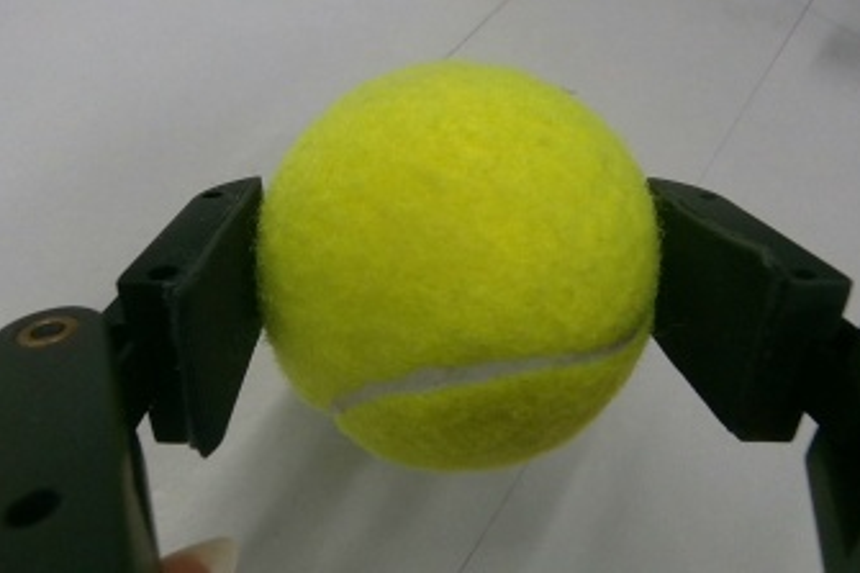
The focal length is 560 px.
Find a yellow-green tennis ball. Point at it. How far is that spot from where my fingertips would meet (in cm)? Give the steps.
Where the fingertips would meet: at (440, 240), depth ≈ 10.8 cm
Yellow-green tennis ball: at (458, 245), depth ≈ 7.6 cm
Forward = object depth - fingertip depth = 7.6 - 10.8 = -3.2 cm
Right of the fingertips ≈ 0.1 cm
Down from the fingertips ≈ 0.2 cm
Straight-line distance = √(forward² + right² + down²) = √((-3.2)² + 0.1² + 0.2²) = 3.2 cm
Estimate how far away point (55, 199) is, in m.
0.150
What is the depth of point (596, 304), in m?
0.080
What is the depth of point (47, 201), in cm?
15.0
